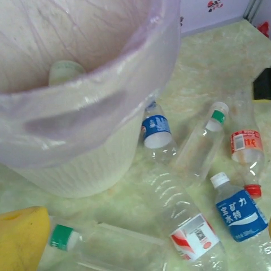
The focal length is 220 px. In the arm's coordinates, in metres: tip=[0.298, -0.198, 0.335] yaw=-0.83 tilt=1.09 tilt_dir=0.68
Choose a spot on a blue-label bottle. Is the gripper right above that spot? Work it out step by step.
Blue-label bottle: at (238, 211)
Going straight down, the gripper lands at: (137, 259)
Offset right in the image ≈ 0.159 m
Offset up in the image ≈ 0.067 m
Image right, in the arm's axes = (cos(yaw), sin(yaw)) = (cos(-0.83), sin(-0.83)) = (0.675, -0.738)
Image up, in the arm's axes = (-sin(yaw), cos(yaw)) = (0.738, 0.675)
Move = offset right · image right + offset up · image up = 0.159 · (0.675, -0.738) + 0.067 · (0.738, 0.675) = (0.157, -0.072) m
Target = tip + move = (0.298, -0.198) + (0.157, -0.072) = (0.455, -0.270) m
Distance to move = √(0.157² + (-0.072)²) = 0.173 m
Lined up (within 0.02 m)? 0.173 ≥ 0.02, so no
